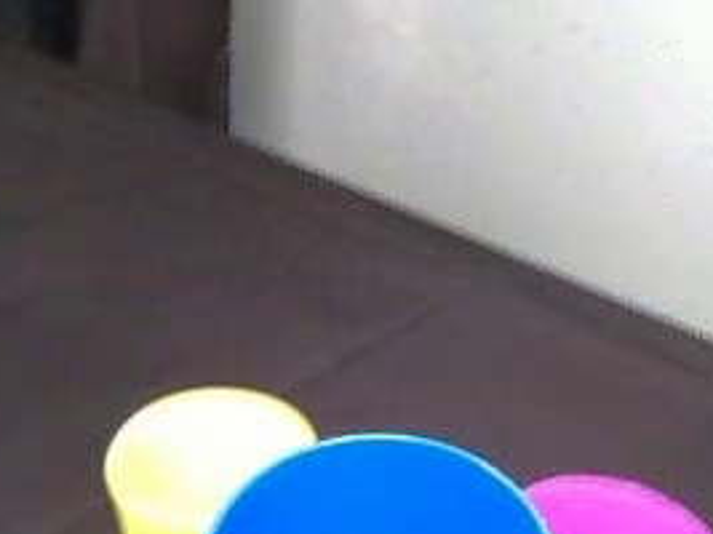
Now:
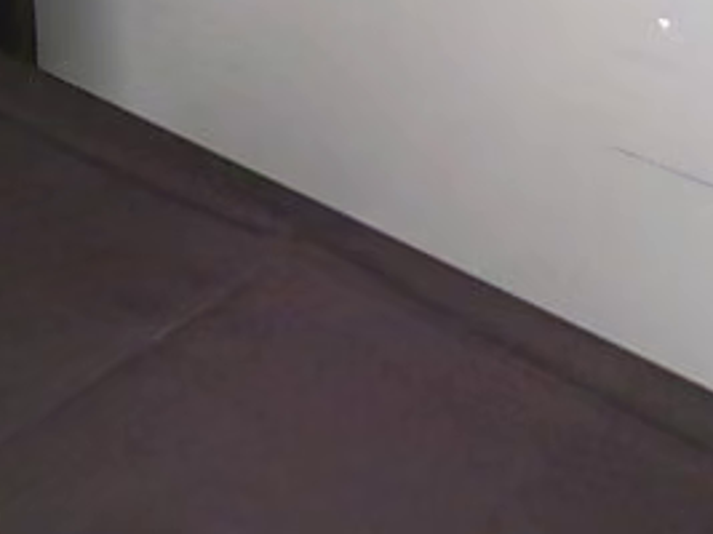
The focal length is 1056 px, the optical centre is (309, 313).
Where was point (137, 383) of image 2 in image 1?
[357, 371]
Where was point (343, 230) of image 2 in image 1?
[512, 265]
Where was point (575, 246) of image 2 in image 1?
[707, 300]
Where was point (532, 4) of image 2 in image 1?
[666, 86]
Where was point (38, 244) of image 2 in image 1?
[267, 272]
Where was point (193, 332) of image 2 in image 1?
[397, 337]
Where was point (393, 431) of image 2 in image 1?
[563, 411]
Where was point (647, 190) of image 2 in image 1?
out of view
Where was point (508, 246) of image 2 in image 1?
[645, 302]
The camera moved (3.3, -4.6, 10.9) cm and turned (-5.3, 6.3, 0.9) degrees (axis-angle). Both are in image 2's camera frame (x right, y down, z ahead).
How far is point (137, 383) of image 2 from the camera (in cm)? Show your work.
Same point in image 1: (357, 371)
Lens distortion: small
Without the rotation = (357, 371) rotated by (5.3, -6.3, -0.9) degrees = (241, 273)
Shift in y = 273 − 383 = -110 px
Pixels from centre = 273 − 313 = -40 px
Depth = (focal length × move down − pixels from centre × move ahead) ÷ shift = (1056 × (-4.6) − (-40) × 10.9) ÷ (-110) = (-4857.6 − (-436)) ÷ (-110) = -4421.6 ÷ (-110) = 40.2 cm
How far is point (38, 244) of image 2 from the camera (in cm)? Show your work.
Same point in image 1: (267, 272)
Lens distortion: small
Without the rotation = (267, 272) rotated by (5.3, -6.3, -0.9) degrees = (147, 174)
Shift in x = 147 − 38 = 109 px
Pixels from centre = 147 − 309 = -162 px
Depth = (focal length × move right − pixels from centre × move ahead) ÷ shift = (1056 × 3.3 − (-162) × 10.9) ÷ 109 = (3484.8 − (-1765.8)) ÷ 109 = 5250.6 ÷ 109 = 48.2 cm
